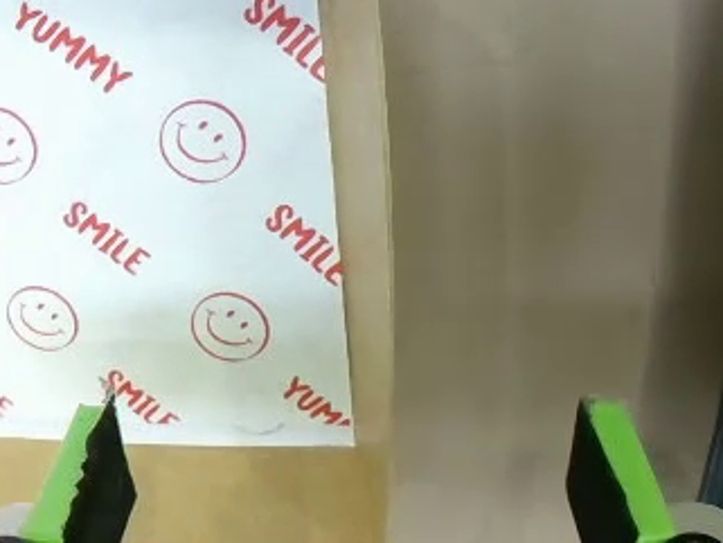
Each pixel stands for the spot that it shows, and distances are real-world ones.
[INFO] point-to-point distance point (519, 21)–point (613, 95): 2.5 cm.
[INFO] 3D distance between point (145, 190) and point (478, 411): 9.2 cm.
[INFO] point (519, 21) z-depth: 15.0 cm.
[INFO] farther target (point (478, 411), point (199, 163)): Point (478, 411).
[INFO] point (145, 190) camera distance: 16.6 cm.
